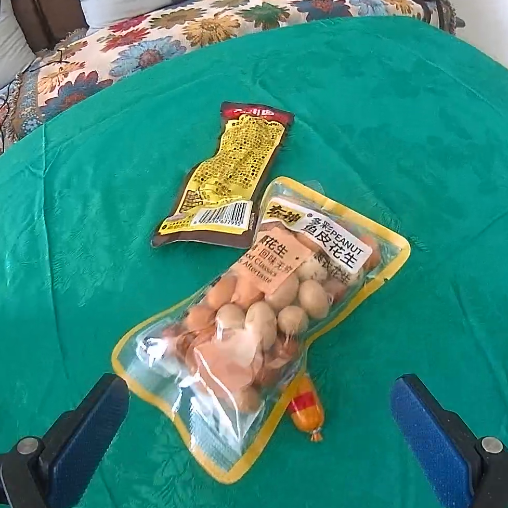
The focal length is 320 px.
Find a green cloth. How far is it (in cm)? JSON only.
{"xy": [435, 162], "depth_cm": 22.2}
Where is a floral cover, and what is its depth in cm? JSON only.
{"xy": [150, 42], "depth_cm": 52.3}
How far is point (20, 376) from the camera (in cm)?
17.5
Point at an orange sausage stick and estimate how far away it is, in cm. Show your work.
Position in the image: (305, 409)
Opposite edges: (289, 416), (320, 402)
Size in pixels = √((320 - 289)² + (416 - 402)²) = 34 px
Real size ≈ 1.7 cm
Distance from the camera = focal length × real size / size in pixels = 320 × 1.7 / 34 = 16.0 cm
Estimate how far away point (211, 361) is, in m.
0.142
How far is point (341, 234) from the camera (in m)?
0.156
